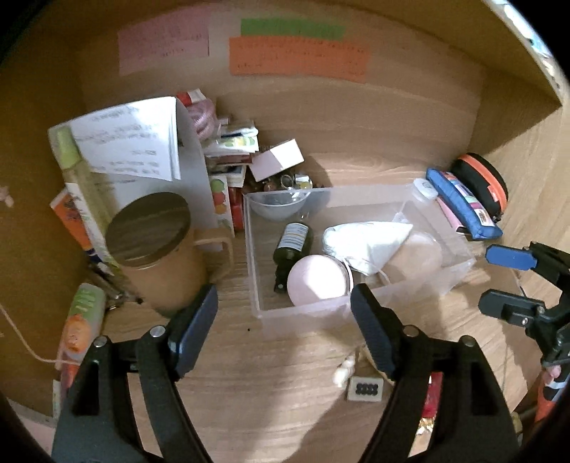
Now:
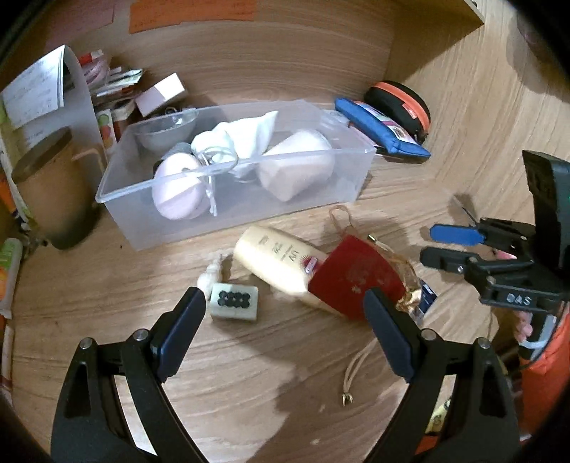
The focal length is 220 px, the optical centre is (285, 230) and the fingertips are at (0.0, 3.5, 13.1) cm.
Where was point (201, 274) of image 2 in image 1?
[338, 367]
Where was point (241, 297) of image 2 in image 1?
[372, 387]
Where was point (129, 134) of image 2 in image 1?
[249, 207]
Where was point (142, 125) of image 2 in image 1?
[258, 195]
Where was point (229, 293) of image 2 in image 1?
[364, 385]
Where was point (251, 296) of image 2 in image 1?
[379, 386]
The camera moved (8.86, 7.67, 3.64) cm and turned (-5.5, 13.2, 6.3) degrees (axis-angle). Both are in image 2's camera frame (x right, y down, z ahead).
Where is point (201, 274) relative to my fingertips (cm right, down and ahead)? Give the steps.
Same point in image 1: (338, 367)
Lens distortion: too large to triangulate
Depth ≈ 16.2 cm
Right of the camera ≈ -6.7 cm
Down from the camera ≈ 3.5 cm
Offset = (right, down, depth) - fingertips = (-6.7, 3.5, 16.2) - (0.0, 3.5, 13.1) = (-6.7, 0.0, 3.1) cm
Between the fingers? no
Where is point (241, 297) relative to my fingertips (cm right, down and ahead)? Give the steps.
Same point in image 1: (372, 387)
Lens distortion: too large to triangulate
Depth ≈ 14.9 cm
Right of the camera ≈ -3.2 cm
Down from the camera ≈ 4.7 cm
Offset = (right, down, depth) - fingertips = (-3.2, 4.7, 14.9) - (0.0, 3.5, 13.1) = (-3.2, 1.2, 1.8) cm
Between the fingers? maybe
